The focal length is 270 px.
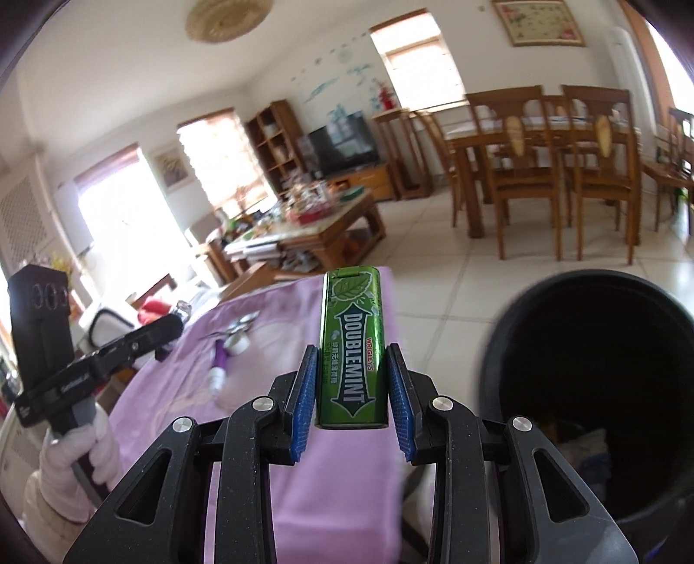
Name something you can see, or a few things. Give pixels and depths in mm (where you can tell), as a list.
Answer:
- black trash bin (607, 391)
- green Doublemint gum tin (352, 347): 118 mm
- purple-and-white tube (219, 365): 365 mm
- white roll (238, 343): 385 mm

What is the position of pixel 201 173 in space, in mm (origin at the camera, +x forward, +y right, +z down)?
(3238, -2135, -1706)

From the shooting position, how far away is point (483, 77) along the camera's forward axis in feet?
6.716

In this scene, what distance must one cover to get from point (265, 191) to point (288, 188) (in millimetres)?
385

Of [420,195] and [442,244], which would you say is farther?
[420,195]

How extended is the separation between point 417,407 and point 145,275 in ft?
12.054

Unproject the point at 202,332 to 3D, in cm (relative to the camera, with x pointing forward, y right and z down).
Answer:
(48.4, -29.3, 8.4)

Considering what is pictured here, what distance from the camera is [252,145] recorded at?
12.506 ft

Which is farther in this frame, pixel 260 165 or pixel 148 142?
pixel 260 165

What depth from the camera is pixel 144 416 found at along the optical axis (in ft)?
1.042

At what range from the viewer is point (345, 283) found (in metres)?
0.140

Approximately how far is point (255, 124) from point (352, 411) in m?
4.762

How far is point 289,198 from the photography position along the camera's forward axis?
2439 mm

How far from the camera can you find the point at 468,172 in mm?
1564

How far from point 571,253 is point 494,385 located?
1.702 metres

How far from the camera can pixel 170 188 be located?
2898mm

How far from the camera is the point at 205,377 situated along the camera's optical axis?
357 mm

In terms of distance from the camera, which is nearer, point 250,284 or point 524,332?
point 524,332
